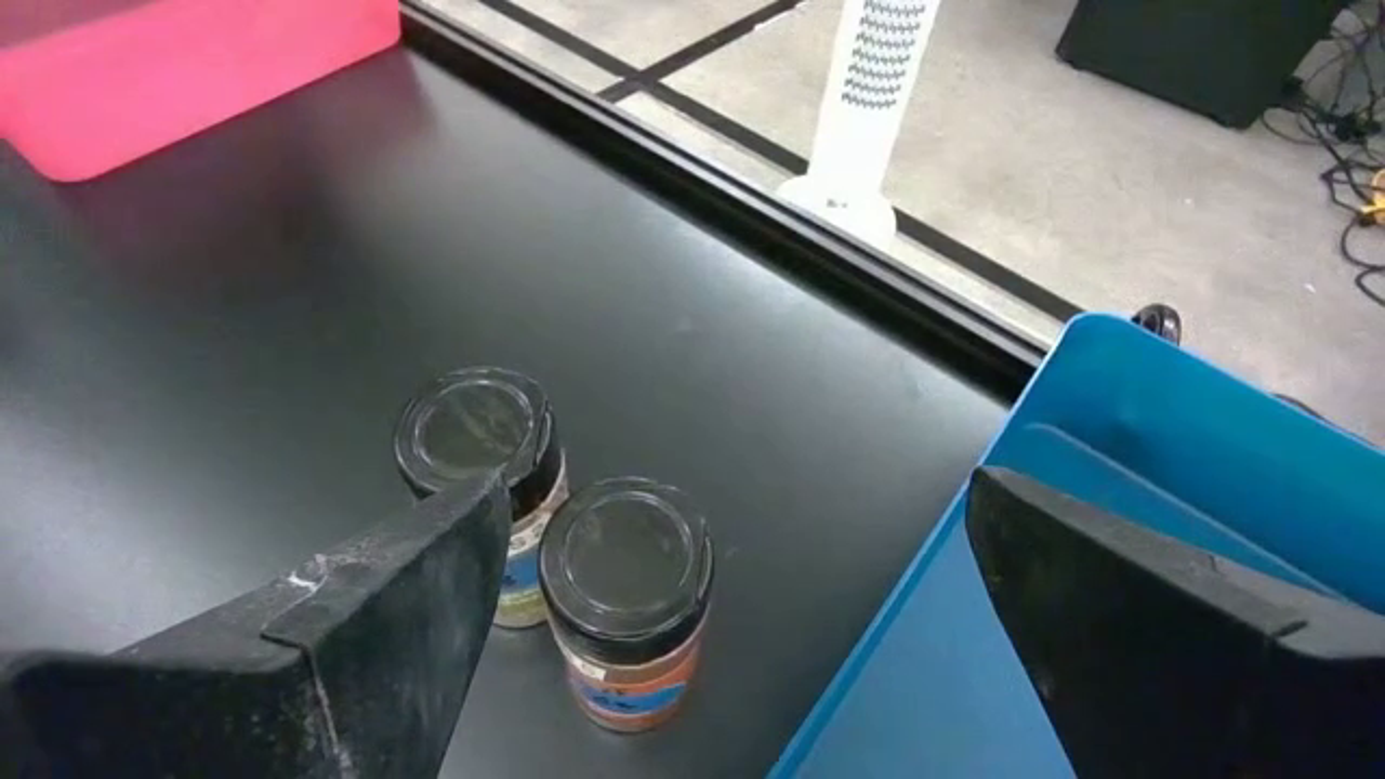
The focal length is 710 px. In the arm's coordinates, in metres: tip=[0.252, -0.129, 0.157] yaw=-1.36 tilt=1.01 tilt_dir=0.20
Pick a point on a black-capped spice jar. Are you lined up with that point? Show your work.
Black-capped spice jar: pixel (628, 539)
Where the gripper would land if lowered straight down: (703, 735)
Error right in the image ~ -0.023 m
Error up in the image ~ 0.024 m
Image right, in the arm's axes = (cos(yaw), sin(yaw)) = (cos(-1.36), sin(-1.36)) = (0.209, -0.978)
Image up, in the arm's axes = (-sin(yaw), cos(yaw)) = (0.978, 0.209)
Move = error right * image right + error up * image up = -0.023 * (0.209, -0.978) + 0.024 * (0.978, 0.209) = (0.019, 0.028) m
Goal = tip + move = (0.252, -0.129) + (0.019, 0.028) = (0.271, -0.101) m
Length of the move = sqrt(0.019**2 + 0.028**2) = 0.034 m
Lined up (within 0.02 m)? 0.034 >= 0.02, so no
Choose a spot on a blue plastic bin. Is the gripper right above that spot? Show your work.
Blue plastic bin: pixel (1137, 429)
Where the gripper would land if lowered straight down: (703, 735)
Error right in the image ~ 0.189 m
Error up in the image ~ 0.120 m
Image right, in the arm's axes = (cos(yaw), sin(yaw)) = (cos(-1.36), sin(-1.36)) = (0.209, -0.978)
Image up, in the arm's axes = (-sin(yaw), cos(yaw)) = (0.978, 0.209)
Move = error right * image right + error up * image up = 0.189 * (0.209, -0.978) + 0.120 * (0.978, 0.209) = (0.157, -0.160) m
Goal = tip + move = (0.252, -0.129) + (0.157, -0.160) = (0.409, -0.289) m
Length of the move = sqrt(0.157**2 + (-0.160)**2) = 0.224 m
Lined up (within 0.02 m)? 0.224 >= 0.02, so no
